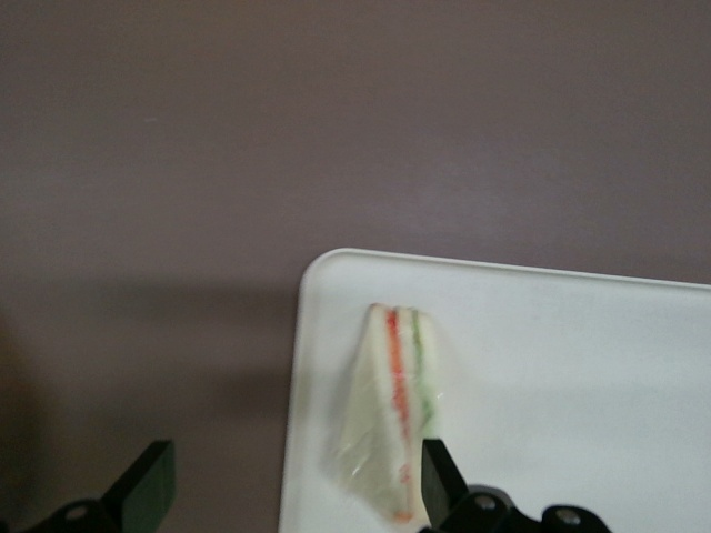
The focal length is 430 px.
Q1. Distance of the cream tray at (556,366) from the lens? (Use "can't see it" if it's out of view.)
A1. 347 millimetres

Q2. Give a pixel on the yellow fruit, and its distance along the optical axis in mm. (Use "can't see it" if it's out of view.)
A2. can't see it

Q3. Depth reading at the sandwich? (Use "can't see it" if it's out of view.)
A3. 328 millimetres

